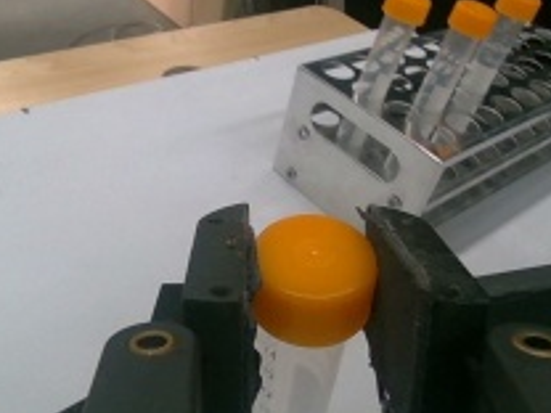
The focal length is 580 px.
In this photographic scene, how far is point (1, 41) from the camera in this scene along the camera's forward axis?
1794mm

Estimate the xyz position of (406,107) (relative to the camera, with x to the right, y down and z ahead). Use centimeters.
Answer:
(7.0, -5.3, 31.8)

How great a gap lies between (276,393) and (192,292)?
0.158 ft

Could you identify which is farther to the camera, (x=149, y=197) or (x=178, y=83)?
(x=178, y=83)

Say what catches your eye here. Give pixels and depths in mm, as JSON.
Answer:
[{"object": "orange cap", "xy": [316, 284], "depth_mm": 96}]

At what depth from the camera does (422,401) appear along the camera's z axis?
0.082 metres

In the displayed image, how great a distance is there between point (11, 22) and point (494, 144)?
6.387 feet

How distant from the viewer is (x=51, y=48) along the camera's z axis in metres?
1.814

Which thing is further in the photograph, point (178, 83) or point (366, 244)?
point (178, 83)

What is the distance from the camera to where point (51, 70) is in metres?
0.452

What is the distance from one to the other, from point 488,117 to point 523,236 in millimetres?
90

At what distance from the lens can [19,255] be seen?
277 millimetres

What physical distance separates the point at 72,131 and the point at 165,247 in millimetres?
116

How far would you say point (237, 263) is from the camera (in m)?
0.090

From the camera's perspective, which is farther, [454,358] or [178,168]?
[178,168]

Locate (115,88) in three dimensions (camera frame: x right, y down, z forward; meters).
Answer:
(-0.125, -0.091, 0.449)

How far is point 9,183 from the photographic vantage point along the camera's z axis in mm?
314

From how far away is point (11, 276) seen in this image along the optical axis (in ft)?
0.872
